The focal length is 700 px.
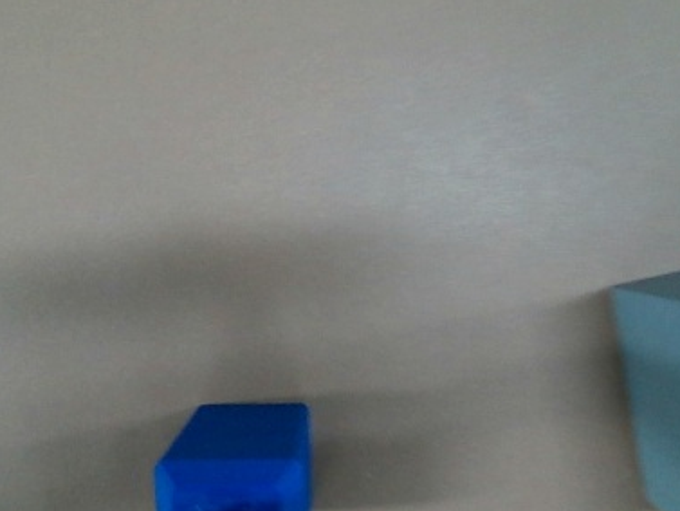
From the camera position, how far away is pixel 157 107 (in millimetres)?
269

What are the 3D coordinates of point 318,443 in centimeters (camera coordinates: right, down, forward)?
(-0.9, 7.5, 27.2)

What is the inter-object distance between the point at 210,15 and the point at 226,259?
9.1 centimetres

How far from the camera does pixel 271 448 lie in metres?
0.212

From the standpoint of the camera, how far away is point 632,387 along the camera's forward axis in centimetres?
26.8

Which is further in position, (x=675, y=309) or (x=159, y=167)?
(x=159, y=167)

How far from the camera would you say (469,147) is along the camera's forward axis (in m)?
0.270

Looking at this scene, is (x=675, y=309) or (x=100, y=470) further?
(x=100, y=470)

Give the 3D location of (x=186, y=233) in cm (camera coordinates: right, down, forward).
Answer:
(-5.9, -0.8, 27.0)

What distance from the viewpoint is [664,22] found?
27.0 centimetres

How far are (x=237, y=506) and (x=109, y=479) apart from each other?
0.099 metres

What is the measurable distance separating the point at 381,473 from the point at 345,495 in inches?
0.67

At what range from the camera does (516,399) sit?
0.894ft

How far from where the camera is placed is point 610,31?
270 millimetres

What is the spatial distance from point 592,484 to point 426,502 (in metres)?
0.067

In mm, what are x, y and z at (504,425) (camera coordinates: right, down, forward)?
(65, 68, 273)

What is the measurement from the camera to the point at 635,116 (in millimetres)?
270

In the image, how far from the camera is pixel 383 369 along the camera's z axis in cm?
27.2

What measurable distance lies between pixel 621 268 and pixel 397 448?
113mm

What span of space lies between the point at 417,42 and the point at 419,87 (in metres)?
0.017

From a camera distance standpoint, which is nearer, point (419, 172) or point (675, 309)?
point (675, 309)
